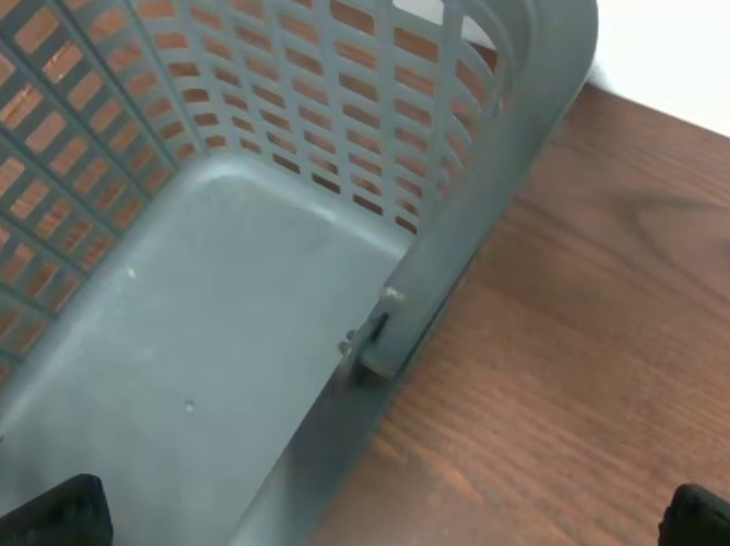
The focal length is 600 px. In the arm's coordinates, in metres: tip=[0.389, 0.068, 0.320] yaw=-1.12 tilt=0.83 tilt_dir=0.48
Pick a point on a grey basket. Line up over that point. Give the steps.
Grey basket: pixel (223, 148)
Going straight down, the gripper lands at: (405, 532)
Offset right in the picture: about -0.139 m
Offset up in the picture: about 0.273 m
Picture right, in the arm's axes = (cos(yaw), sin(yaw)) = (cos(-1.12), sin(-1.12)) = (0.436, -0.900)
Picture up, in the arm's axes = (-sin(yaw), cos(yaw)) = (0.900, 0.436)
Move = offset right * picture right + offset up * picture up = -0.139 * (0.436, -0.900) + 0.273 * (0.900, 0.436) = (0.185, 0.244) m
Goal = tip + move = (0.389, 0.068) + (0.185, 0.244) = (0.574, 0.312) m
Distance to move = sqrt(0.185^2 + 0.244^2) = 0.306 m
Lined up before the move (within 0.02 m)? 0.306 >= 0.02, so no
